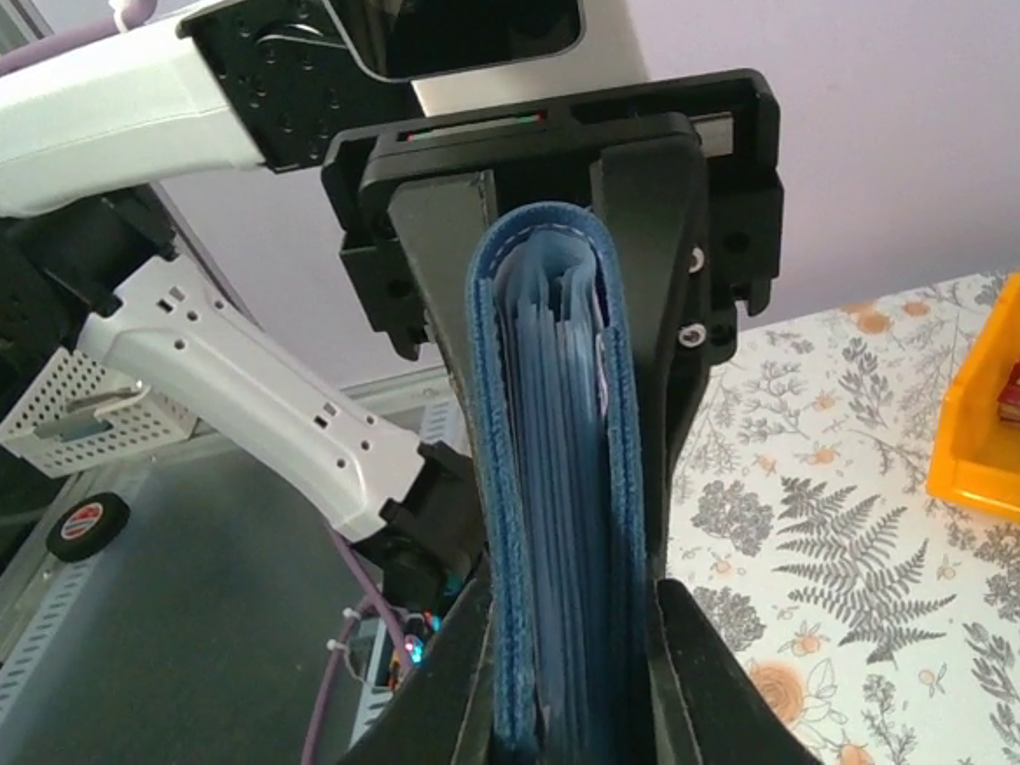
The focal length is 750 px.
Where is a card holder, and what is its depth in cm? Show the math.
Position in the image: (554, 411)
Opposite edges: (483, 489), (642, 477)
Apparent size = √((642 - 483)² + (489 - 477)²) = 159 px
Actual size ≈ 1.8 cm
Depth = focal length · actual size / apparent size = 750 · 1.8 / 159 = 8.5 cm
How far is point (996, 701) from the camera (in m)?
0.412
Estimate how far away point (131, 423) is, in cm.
83.2
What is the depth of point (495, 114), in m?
0.165
